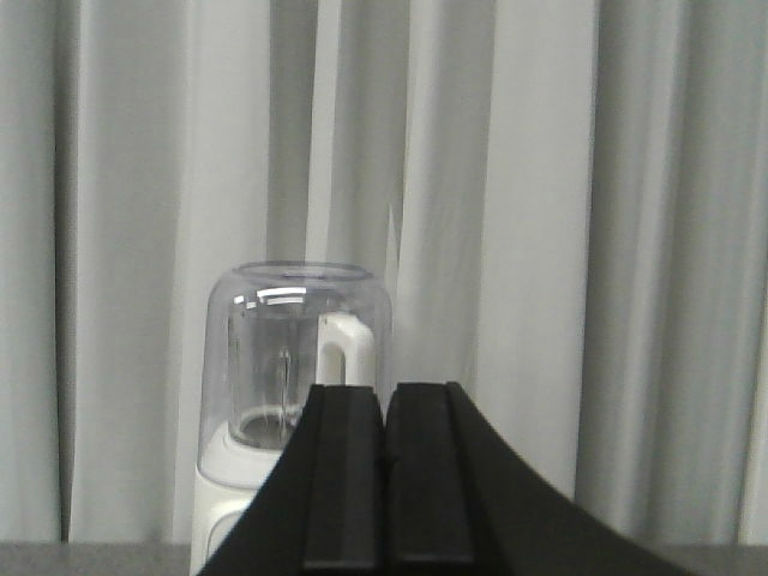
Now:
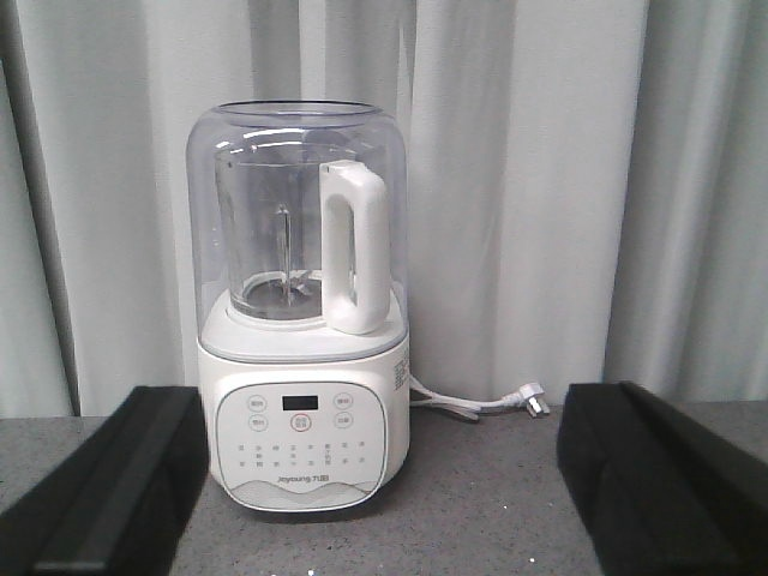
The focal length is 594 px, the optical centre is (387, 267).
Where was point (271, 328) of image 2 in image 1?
[263, 457]
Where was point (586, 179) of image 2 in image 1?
[548, 334]
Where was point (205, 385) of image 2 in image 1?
[200, 510]
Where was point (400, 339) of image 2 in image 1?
hidden
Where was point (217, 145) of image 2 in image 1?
[234, 300]
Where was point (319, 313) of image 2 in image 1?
hidden
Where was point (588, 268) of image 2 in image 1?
[553, 414]
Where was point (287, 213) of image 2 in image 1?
[287, 356]
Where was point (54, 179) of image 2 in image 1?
[84, 318]
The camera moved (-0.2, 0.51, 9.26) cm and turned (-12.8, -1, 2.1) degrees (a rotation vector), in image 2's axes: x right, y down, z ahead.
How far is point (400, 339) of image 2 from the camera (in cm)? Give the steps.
Match in image 1: hidden, so can't triangulate
Estimated depth ≈ 54.2 cm
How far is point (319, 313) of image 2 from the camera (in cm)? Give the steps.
Match in image 1: hidden, so can't triangulate
Estimated depth ≈ 55.3 cm
